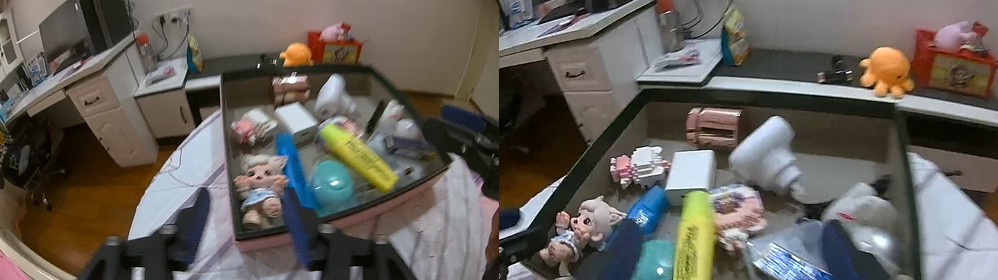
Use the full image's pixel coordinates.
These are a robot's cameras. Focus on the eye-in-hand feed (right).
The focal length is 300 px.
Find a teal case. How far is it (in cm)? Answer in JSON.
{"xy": [652, 276], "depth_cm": 18.4}
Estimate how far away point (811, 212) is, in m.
0.213
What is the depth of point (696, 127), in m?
0.292
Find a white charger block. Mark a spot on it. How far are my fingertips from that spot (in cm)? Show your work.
Where the fingertips would meet: pixel (732, 230), depth ≈ 12.9 cm
White charger block: pixel (690, 177), depth ≈ 26.0 cm
Ahead = object depth − fingertip depth = 26.0 − 12.9 = 13.1 cm
Right of the fingertips ≈ -3.5 cm
Down from the fingertips ≈ -1.1 cm
Distance = √(ahead² + right² + down²) = √(13.1² + (-3.5)² + (-1.1)²) = 13.6 cm
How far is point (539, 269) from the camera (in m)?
0.172
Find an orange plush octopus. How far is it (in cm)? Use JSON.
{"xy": [887, 71], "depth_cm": 86.3}
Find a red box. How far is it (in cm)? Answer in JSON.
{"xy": [956, 68], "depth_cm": 81.7}
